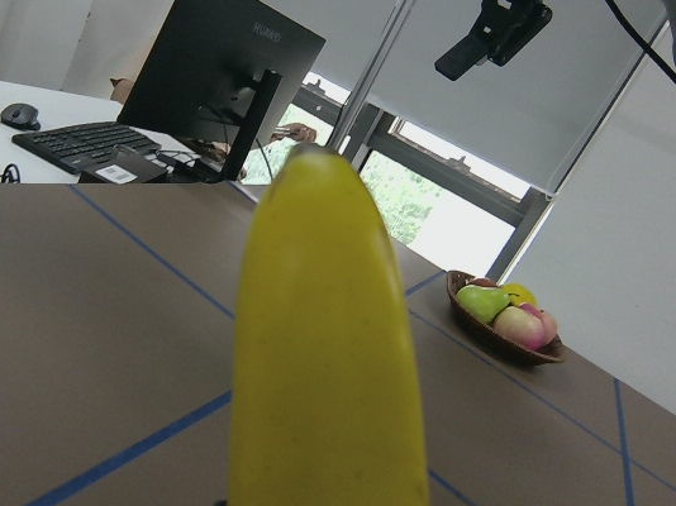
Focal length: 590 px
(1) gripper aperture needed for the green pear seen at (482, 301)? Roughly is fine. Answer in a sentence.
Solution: The physical width of the green pear seen at (482, 301) comes out to 7 cm.
